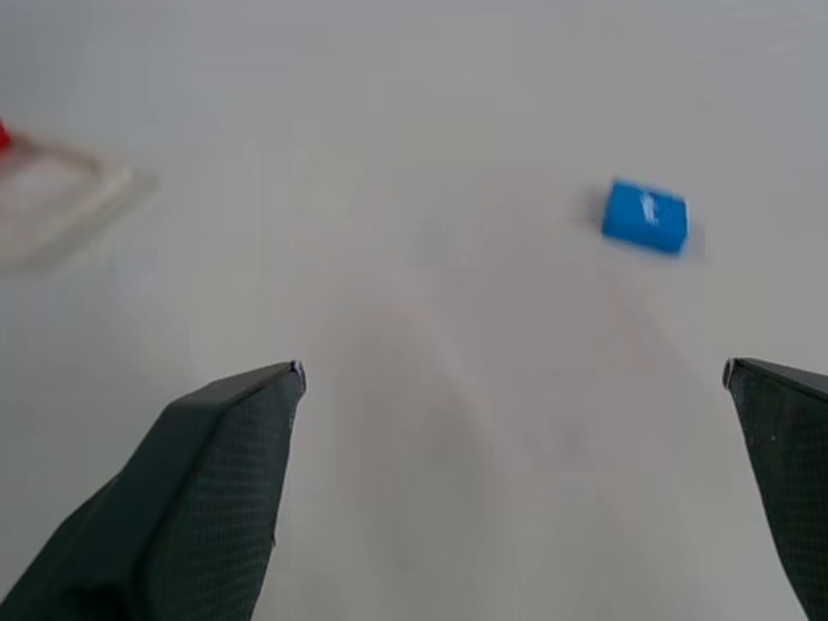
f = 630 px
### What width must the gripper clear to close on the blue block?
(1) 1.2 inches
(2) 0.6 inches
1

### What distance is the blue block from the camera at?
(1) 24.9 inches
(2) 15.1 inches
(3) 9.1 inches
3

